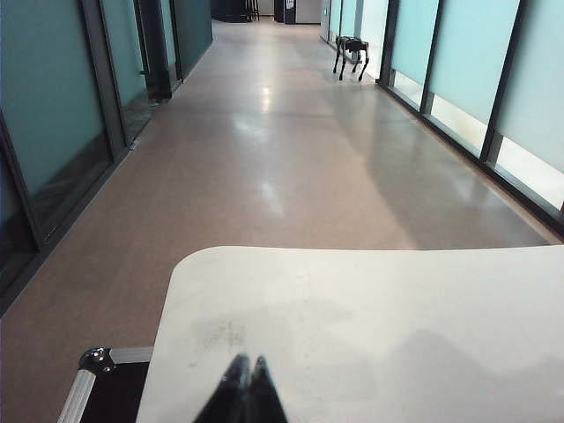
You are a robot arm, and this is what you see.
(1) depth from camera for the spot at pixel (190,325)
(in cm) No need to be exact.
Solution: 31 cm
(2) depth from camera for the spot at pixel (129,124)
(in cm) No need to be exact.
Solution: 265 cm
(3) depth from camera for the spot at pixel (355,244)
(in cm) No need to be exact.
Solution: 169 cm
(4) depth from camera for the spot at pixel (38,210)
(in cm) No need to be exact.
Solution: 159 cm
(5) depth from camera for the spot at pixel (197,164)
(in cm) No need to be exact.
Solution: 242 cm
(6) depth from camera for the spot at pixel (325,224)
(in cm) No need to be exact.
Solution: 184 cm
